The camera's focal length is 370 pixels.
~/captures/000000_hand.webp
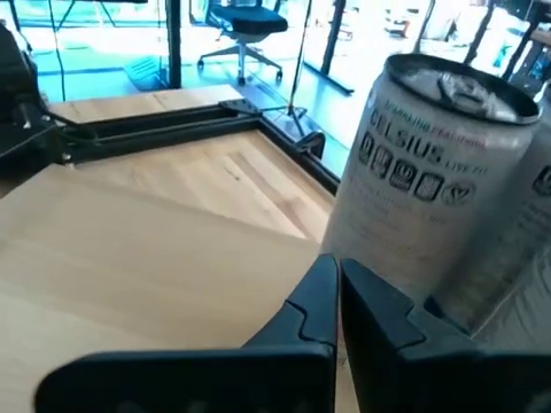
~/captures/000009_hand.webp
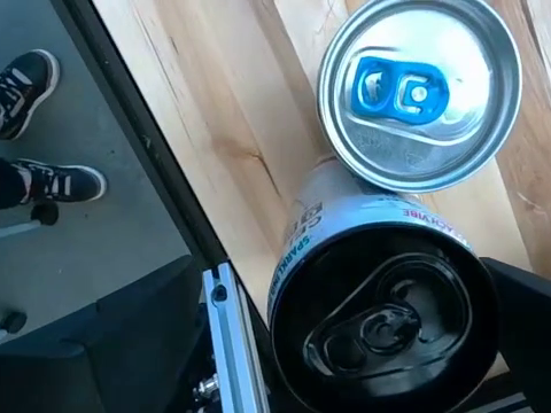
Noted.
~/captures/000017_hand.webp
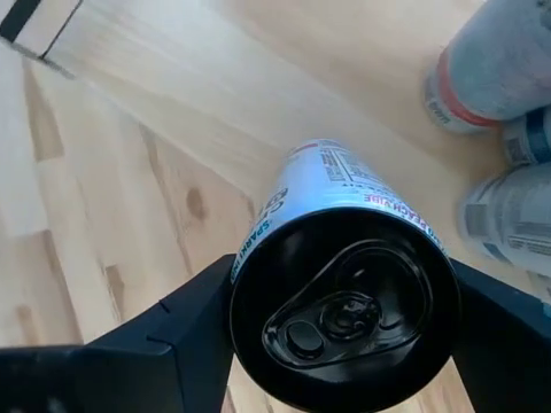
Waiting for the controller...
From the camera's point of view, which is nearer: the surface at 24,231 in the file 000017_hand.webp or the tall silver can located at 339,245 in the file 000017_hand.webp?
The tall silver can located at 339,245 in the file 000017_hand.webp
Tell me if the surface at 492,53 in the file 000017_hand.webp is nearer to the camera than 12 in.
Yes
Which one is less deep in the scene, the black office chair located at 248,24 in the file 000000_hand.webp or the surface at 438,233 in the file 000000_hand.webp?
The surface at 438,233 in the file 000000_hand.webp
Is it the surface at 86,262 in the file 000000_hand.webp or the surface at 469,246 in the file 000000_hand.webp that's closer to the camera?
The surface at 469,246 in the file 000000_hand.webp
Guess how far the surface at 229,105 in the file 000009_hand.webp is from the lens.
9.1 in
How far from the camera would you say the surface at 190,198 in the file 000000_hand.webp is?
20.3 in
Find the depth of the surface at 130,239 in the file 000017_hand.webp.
16.1 in
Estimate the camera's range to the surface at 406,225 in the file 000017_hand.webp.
3.2 in
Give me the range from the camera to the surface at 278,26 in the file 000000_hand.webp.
109.9 in
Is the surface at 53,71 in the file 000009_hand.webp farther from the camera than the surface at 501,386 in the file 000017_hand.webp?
Yes
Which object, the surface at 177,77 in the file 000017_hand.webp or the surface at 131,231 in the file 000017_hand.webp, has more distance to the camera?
The surface at 131,231 in the file 000017_hand.webp
